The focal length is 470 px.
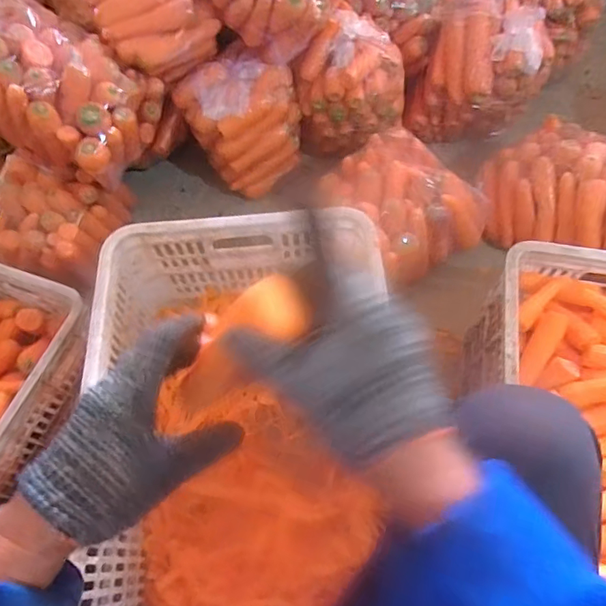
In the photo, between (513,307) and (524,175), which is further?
(524,175)

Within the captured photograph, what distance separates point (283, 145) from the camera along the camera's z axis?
1.050 metres

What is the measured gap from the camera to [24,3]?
0.855 meters

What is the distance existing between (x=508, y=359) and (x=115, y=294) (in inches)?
22.74

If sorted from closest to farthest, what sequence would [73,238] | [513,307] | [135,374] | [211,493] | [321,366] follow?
[321,366] < [135,374] < [513,307] < [211,493] < [73,238]

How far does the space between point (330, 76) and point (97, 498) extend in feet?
3.081

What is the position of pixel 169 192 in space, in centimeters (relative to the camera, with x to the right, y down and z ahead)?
(-35.1, -29.0, 123.8)

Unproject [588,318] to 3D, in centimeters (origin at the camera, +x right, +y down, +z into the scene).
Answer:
(44.3, 2.4, 72.9)

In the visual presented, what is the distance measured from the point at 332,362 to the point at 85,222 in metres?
0.834

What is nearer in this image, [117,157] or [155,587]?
[155,587]

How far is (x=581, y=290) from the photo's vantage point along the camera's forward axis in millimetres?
715

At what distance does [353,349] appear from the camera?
260mm

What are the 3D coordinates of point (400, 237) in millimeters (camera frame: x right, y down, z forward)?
(179, -119, 860)

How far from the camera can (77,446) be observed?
27.8 cm

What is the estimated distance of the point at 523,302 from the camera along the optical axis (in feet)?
2.345

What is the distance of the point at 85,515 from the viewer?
27.3 centimetres

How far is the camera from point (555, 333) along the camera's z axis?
0.685m

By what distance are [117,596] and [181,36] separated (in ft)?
3.063

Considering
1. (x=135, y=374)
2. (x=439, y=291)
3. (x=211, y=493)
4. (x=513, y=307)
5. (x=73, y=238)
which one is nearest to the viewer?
(x=135, y=374)

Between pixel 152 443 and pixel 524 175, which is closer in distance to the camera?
pixel 152 443

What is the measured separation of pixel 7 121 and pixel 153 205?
40.7 cm

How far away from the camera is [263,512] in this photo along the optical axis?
740mm

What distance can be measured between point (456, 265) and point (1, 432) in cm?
89.2
